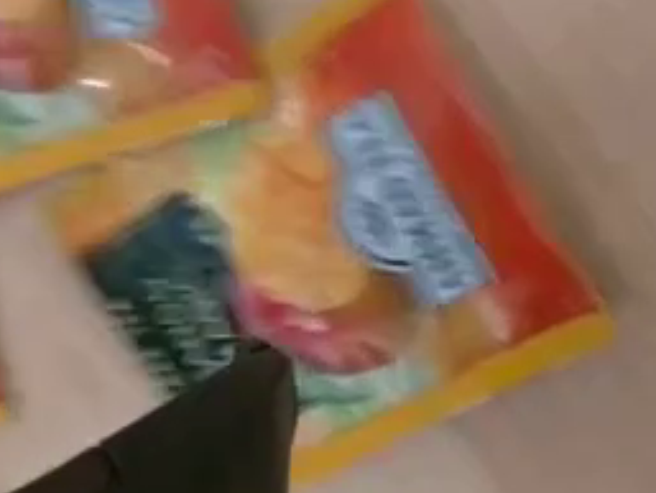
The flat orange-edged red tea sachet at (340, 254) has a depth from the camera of 0.135 m.
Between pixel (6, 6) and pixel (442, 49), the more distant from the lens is pixel (6, 6).
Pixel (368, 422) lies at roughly 0.142 m from the camera.
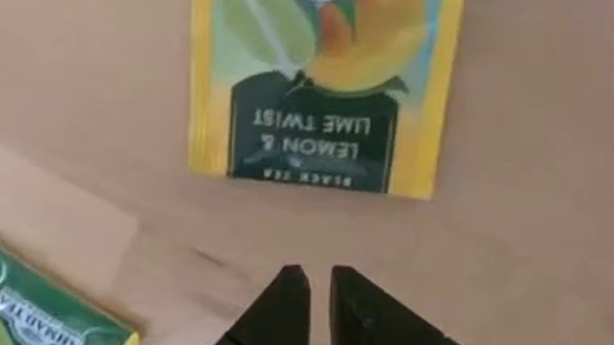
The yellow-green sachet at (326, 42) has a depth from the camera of 0.139 m.
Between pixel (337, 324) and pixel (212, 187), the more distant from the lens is pixel (212, 187).
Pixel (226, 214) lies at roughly 0.159 m from the camera.
